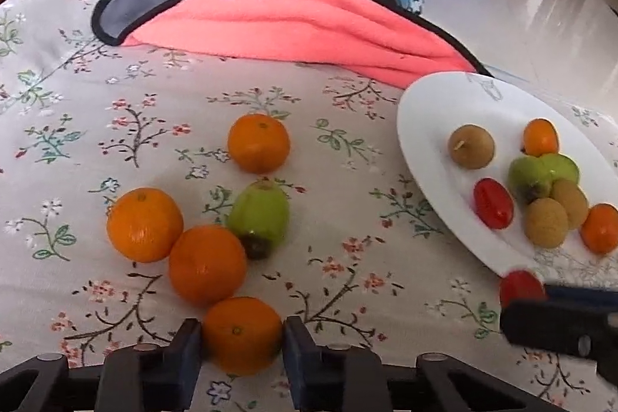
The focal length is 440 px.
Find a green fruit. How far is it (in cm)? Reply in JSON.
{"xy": [260, 215], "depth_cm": 18.7}
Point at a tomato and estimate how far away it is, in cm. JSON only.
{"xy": [491, 199], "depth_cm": 21.1}
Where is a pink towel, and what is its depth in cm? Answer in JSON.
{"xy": [311, 19], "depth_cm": 29.7}
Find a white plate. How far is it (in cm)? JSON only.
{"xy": [436, 103], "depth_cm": 27.4}
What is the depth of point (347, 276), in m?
0.196
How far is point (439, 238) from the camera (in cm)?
21.7
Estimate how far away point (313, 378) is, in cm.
10.2
